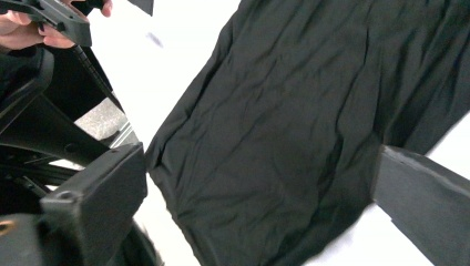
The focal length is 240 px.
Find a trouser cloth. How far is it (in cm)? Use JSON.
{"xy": [288, 128], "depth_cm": 17.9}
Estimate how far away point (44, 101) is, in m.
0.413
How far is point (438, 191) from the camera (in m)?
0.063
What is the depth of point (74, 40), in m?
0.201
